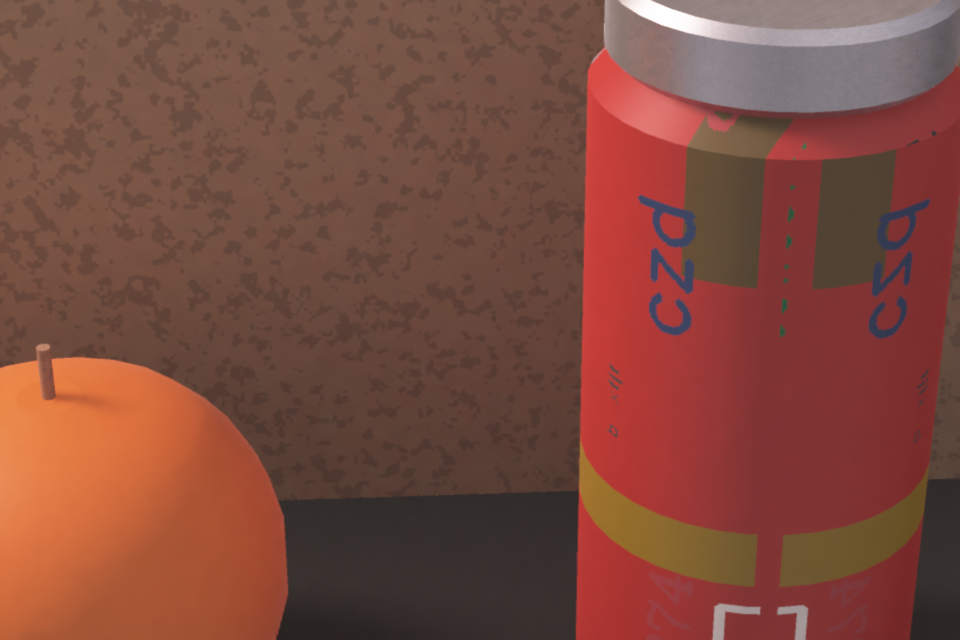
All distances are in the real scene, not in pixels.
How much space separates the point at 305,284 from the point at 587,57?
3.09 inches

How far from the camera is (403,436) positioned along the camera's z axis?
493 mm

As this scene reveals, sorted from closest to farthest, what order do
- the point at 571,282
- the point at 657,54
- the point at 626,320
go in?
the point at 657,54 → the point at 626,320 → the point at 571,282

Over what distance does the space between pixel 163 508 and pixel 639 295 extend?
9.0cm

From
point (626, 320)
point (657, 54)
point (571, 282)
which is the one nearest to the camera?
point (657, 54)

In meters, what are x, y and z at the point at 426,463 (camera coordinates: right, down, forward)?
(-0.012, 0.032, 0.497)

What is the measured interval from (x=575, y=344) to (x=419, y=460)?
1.78 inches

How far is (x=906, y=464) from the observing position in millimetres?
386

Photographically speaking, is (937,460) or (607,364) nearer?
(607,364)

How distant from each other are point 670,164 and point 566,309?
0.129 meters

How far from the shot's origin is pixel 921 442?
389 millimetres

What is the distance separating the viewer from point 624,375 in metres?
0.380

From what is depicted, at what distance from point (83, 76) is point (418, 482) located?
0.121 metres

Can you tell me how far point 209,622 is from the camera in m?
0.385

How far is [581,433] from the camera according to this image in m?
0.405

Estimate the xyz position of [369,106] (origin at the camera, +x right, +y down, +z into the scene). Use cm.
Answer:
(-2.3, -4.4, 45.4)

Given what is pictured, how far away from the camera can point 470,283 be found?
18.70 inches

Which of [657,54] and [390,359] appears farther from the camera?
[390,359]

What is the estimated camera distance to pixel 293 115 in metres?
0.454

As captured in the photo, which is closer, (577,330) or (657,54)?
(657,54)

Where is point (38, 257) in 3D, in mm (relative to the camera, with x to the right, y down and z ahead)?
(-94, -13, 467)

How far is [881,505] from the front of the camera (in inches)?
15.16

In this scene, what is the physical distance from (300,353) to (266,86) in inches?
2.49
